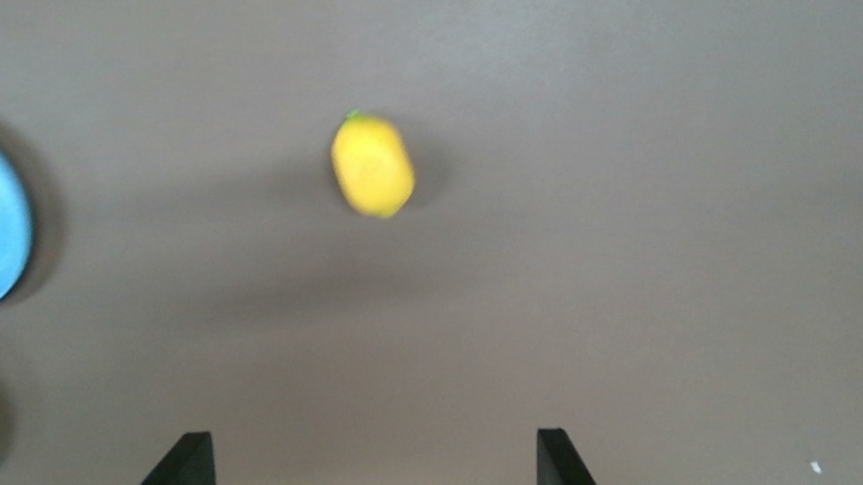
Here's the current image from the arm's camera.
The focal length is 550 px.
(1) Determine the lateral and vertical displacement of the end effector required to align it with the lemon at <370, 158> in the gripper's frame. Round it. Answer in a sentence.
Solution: The gripper should go 2 centimeters to the left and 9 centimeters up.
